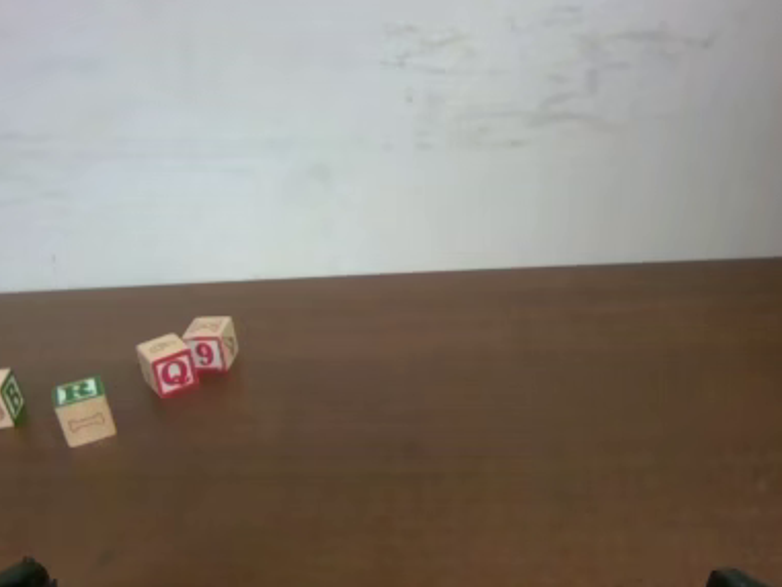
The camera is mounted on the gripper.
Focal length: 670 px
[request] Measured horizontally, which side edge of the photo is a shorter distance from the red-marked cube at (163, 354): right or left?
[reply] Left.
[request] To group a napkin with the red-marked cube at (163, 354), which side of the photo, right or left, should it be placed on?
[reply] Left.
